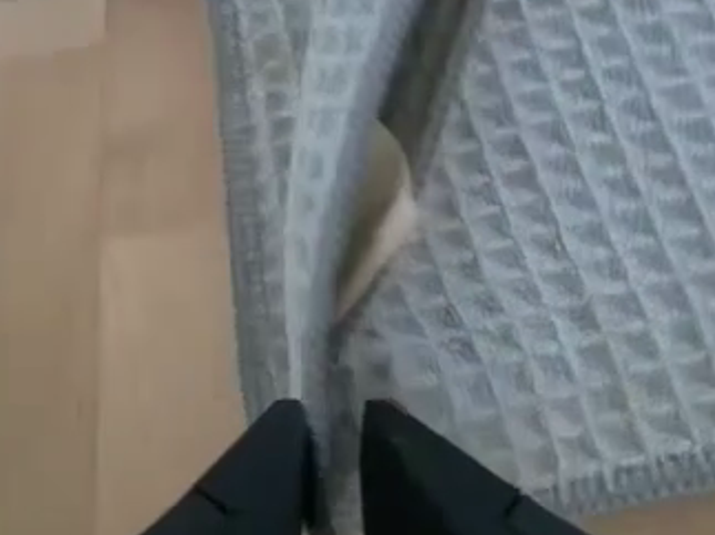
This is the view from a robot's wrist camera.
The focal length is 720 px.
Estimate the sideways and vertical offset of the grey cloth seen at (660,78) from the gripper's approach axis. right 61 mm, up 51 mm
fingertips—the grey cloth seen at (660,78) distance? 89 mm
